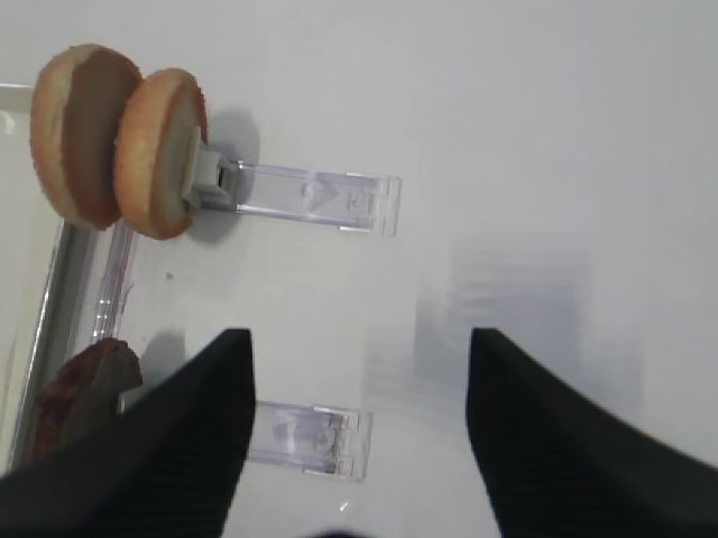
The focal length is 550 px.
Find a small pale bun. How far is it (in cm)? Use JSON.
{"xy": [85, 84], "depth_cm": 25.8}
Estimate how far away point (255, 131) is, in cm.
36.1
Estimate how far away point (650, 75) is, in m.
0.365
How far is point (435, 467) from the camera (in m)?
0.333
